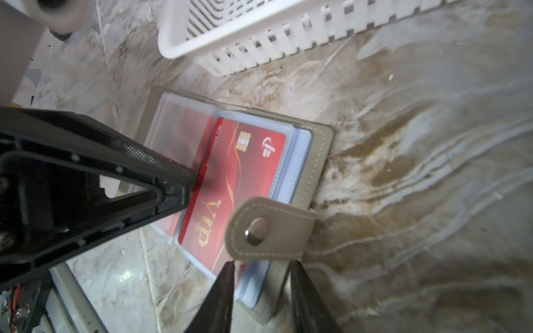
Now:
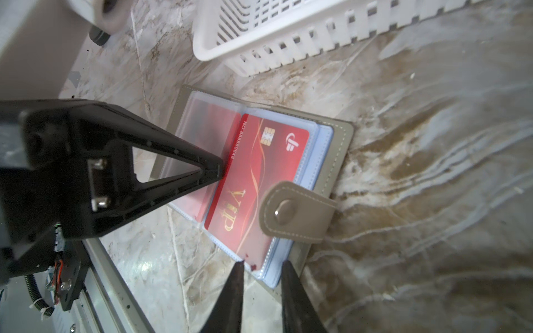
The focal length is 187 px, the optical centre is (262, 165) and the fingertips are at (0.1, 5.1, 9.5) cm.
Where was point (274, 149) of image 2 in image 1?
[250, 155]
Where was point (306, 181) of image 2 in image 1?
[285, 190]
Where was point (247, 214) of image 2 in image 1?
[223, 227]
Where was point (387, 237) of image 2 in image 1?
[370, 248]
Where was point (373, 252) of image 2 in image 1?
[355, 265]
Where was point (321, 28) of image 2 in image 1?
[297, 26]
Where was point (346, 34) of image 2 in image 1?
[323, 32]
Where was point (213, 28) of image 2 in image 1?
[181, 23]
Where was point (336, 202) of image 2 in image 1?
[316, 213]
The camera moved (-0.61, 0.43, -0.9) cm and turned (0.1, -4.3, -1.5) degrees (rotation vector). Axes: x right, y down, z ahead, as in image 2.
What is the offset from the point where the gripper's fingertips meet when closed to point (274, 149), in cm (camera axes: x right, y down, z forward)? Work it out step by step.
Match in image 1: (250, 155)
Lens distortion: small
Without the rotation = (250, 155) rotated by (-0.1, 4.3, 1.5) degrees = (264, 155)
Parallax in x = 264 - 274 = -10 px
Pixels from centre = 264 - 262 = 2 px
Depth = (focal length * move right - pixels from centre * move ahead) / parallax = (187 * (-0.61) - 2 * (-0.9)) / (-10) = (-114.07 - (-1.8)) / (-10) = -112.27 / (-10) = 11.2 cm
Right of the camera = (x - centre x) * depth / focal length = (274 - 262) * 11.2 / 187 = 0.7 cm
Down from the camera = (y - centre y) * depth / focal length = (149 - 165) * 11.2 / 187 = -1.0 cm
Offset = (right, down, depth) - fingertips = (0.7, -1.0, 11.2) - (0.1, 5.1, 9.5) = (0.6, -6.1, 1.7) cm
Between the fingers? no
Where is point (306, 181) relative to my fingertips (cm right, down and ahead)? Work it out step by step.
Match in image 1: (285, 190)
Lens distortion: small
Without the rotation = (285, 190) rotated by (-0.1, 4.3, 1.5) degrees = (299, 191)
Parallax in y = 191 - 181 = 10 px
Pixels from centre = 191 - 165 = 26 px
Depth = (focal length * move down - pixels from centre * move ahead) / parallax = (187 * 0.43 - 26 * (-0.9)) / 10 = (80.41 - (-23.4)) / 10 = 103.81 / 10 = 10.4 cm
Right of the camera = (x - centre x) * depth / focal length = (306 - 262) * 10.4 / 187 = 2.4 cm
Down from the camera = (y - centre y) * depth / focal length = (181 - 165) * 10.4 / 187 = 0.9 cm
Offset = (right, down, depth) - fingertips = (2.4, 0.9, 10.4) - (0.1, 5.1, 9.5) = (2.3, -4.2, 0.9) cm
Between the fingers? no
